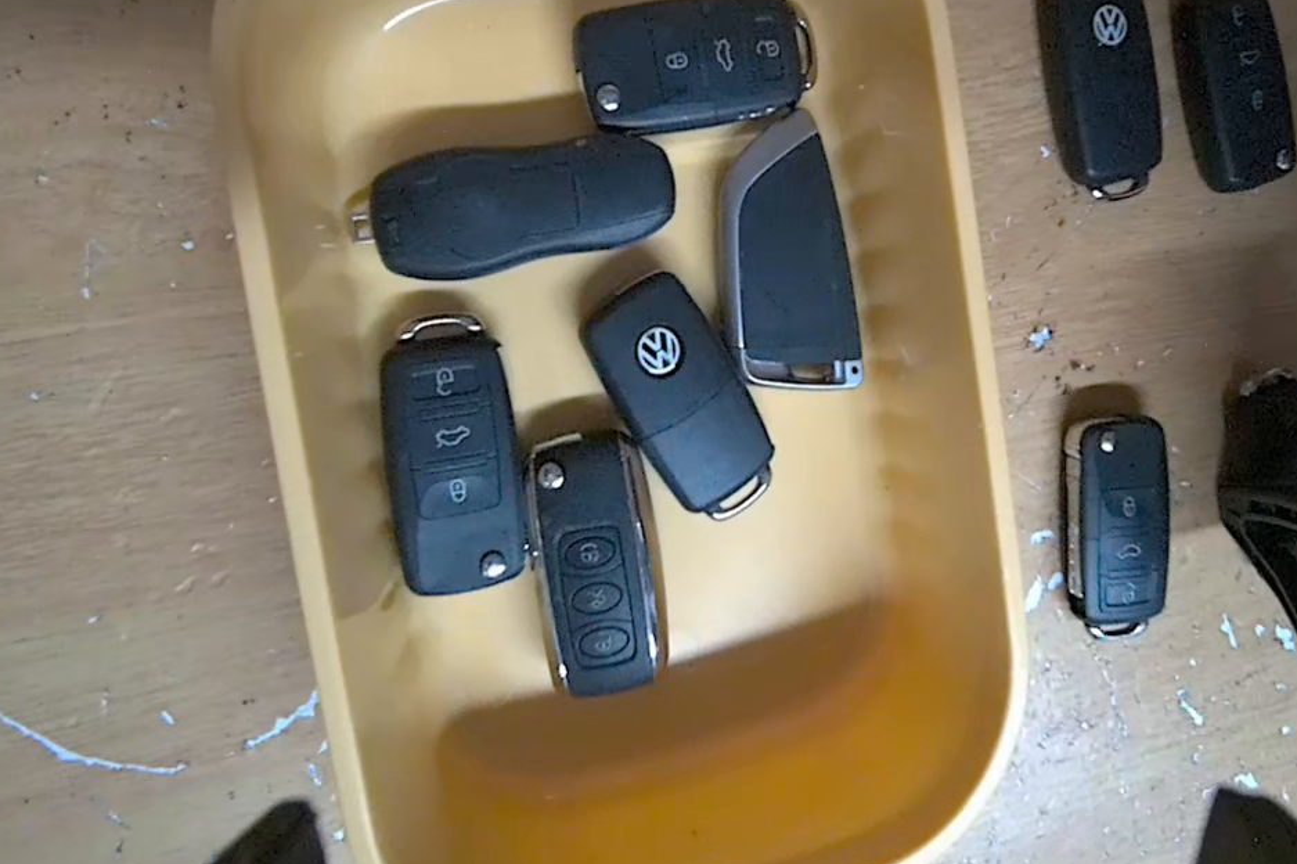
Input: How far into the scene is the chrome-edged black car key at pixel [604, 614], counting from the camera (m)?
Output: Roughly 0.257 m.
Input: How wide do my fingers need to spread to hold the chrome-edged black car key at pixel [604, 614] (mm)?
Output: I'd estimate 30 mm.
